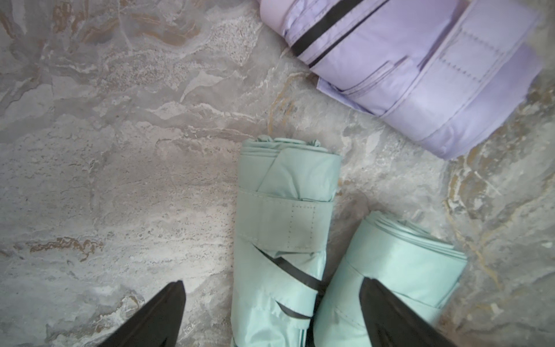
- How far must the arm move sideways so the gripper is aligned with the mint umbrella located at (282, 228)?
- 0.006 metres to the right
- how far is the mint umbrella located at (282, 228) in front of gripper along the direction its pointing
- 0.029 metres
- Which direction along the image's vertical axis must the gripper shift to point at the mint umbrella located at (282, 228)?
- Up
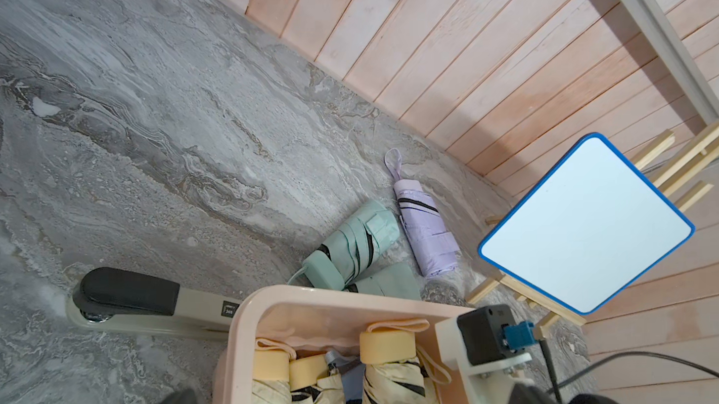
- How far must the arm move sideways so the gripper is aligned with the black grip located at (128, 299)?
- 0.167 metres to the left
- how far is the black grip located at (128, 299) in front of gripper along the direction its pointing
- 0.131 metres
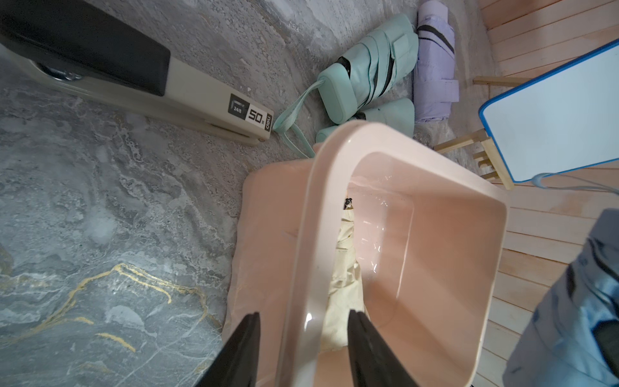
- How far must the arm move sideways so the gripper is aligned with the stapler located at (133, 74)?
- 0.088 metres to the left
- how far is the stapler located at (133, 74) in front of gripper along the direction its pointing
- 0.065 metres
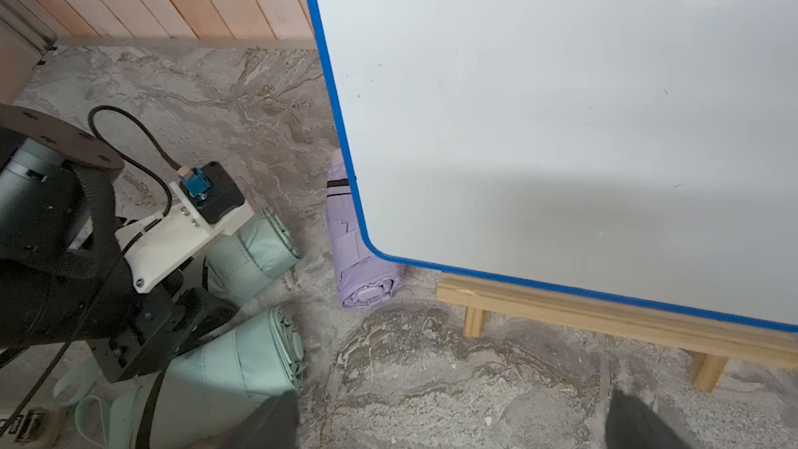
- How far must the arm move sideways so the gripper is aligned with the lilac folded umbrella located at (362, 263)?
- 0.084 metres to the left
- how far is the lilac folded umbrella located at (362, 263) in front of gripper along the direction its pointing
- 0.221 metres
